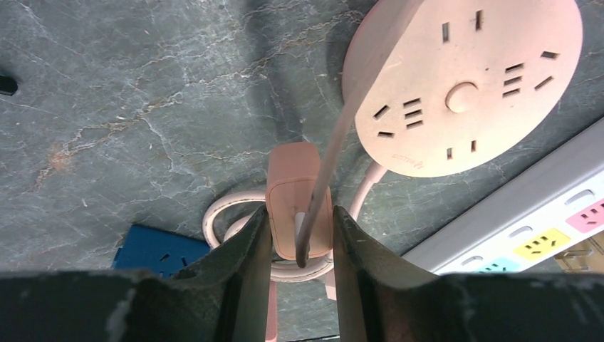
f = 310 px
Estimate the camera's range to the surface at column 363, row 324. 78 mm.
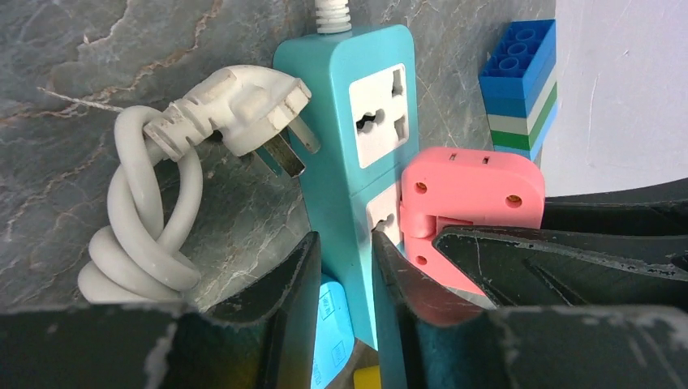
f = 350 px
Estimate the camera's range to the surface at column 282, row 226. 156 mm.
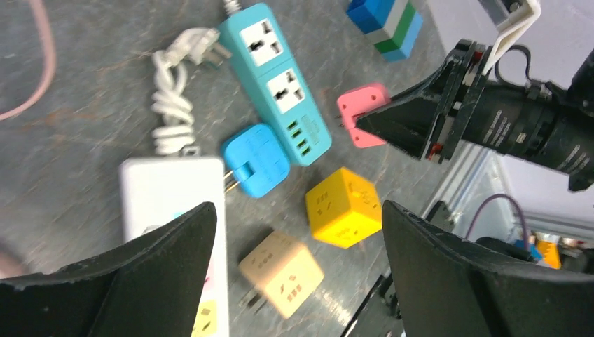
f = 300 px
Estimate the camera's range to the surface at column 70, row 227. 232 mm.
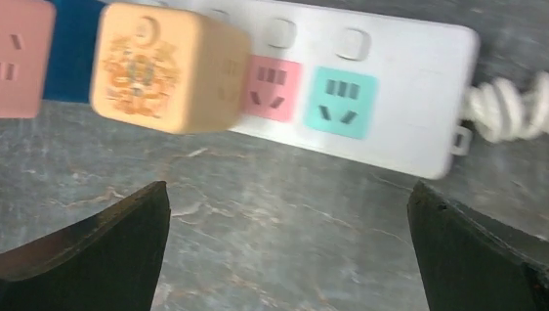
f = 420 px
Estimate the camera's range to the surface at column 527, row 160. 223 mm.
